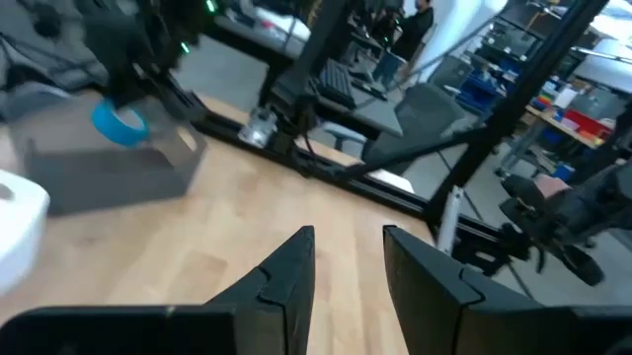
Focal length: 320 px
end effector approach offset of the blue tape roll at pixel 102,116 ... 0.31 metres
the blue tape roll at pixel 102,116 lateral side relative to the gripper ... Left
